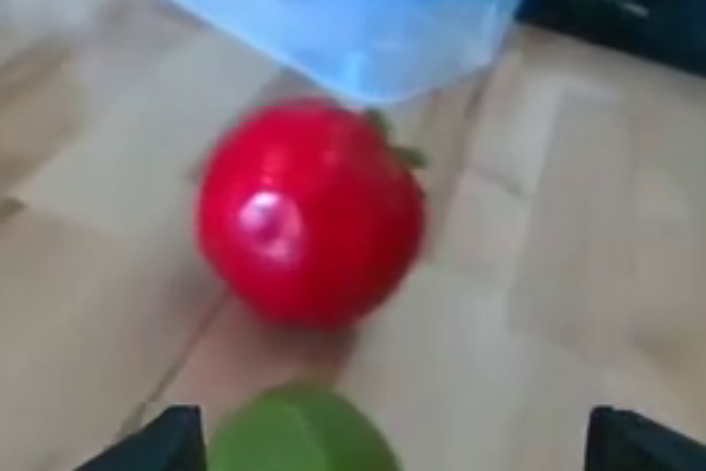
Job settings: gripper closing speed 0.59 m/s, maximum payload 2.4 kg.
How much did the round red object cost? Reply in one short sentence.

I can't tell its price from a photo.

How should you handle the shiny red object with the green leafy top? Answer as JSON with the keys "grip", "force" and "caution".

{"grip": "close the jaws around its rounded sides", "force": "gentle", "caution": "it may be soft or roll, so avoid squeezing or nudging it"}

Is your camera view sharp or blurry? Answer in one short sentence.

The view is rather blurry, with soft edges throughout.

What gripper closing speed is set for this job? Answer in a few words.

0.59 m/s

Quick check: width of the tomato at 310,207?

Roughly 6.1 centimeters

